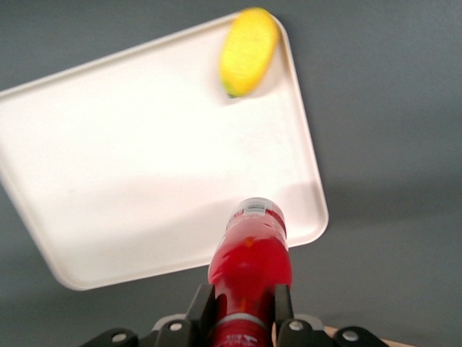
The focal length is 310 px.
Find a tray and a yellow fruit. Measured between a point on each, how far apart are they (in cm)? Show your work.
Tray: pixel (134, 154), depth ≈ 37.9 cm
Yellow fruit: pixel (247, 49), depth ≈ 29.0 cm
Difference in the image plane ≈ 16.6 cm
Depth difference = 37.9 - 29.0 = 8.9 cm
Straight-line distance = √(difference in the image plane² + depth difference²) = √(16.6² + 8.9²) = 18.8 cm
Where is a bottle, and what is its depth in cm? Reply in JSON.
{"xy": [249, 262], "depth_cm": 17.3}
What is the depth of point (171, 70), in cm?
34.5
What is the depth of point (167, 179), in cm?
38.6
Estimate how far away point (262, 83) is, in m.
0.344
